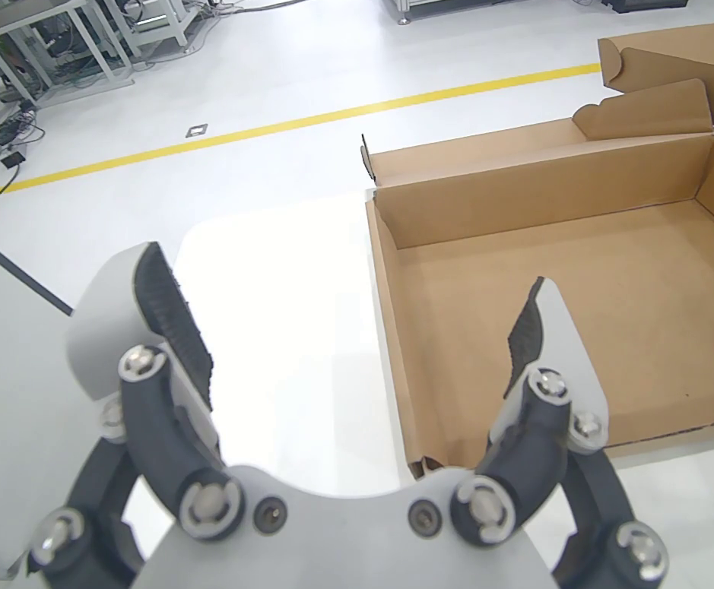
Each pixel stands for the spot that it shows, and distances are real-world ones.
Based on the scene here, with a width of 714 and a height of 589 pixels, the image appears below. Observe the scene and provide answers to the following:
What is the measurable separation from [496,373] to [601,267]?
0.14m

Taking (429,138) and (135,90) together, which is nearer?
(429,138)

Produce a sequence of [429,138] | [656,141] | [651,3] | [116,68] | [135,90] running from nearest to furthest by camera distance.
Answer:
[656,141] < [429,138] < [651,3] < [135,90] < [116,68]

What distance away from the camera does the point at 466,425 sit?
10.11 inches

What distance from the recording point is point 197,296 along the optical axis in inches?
14.57

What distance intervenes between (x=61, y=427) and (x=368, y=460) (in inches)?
19.33

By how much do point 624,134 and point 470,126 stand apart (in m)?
1.38

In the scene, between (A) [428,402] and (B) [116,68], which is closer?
(A) [428,402]

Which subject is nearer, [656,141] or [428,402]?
[428,402]

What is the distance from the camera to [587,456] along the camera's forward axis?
79 millimetres

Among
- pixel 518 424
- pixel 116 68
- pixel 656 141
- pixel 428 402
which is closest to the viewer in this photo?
pixel 518 424

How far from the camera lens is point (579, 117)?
504mm

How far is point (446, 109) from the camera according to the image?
177.0 centimetres

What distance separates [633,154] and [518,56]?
2.19 m

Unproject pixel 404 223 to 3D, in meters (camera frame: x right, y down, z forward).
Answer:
(0.045, -0.068, 0.342)

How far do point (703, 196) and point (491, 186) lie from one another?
8.12 inches

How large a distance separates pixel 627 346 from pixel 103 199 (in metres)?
2.25

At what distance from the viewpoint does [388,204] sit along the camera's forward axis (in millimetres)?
330

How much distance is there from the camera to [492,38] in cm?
215.2

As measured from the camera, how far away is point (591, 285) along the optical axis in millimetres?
303

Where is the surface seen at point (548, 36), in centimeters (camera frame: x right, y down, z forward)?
(117.6, -156.8, 205.5)

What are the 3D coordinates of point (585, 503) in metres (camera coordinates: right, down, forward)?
(0.047, 0.043, 0.076)

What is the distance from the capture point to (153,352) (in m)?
0.08
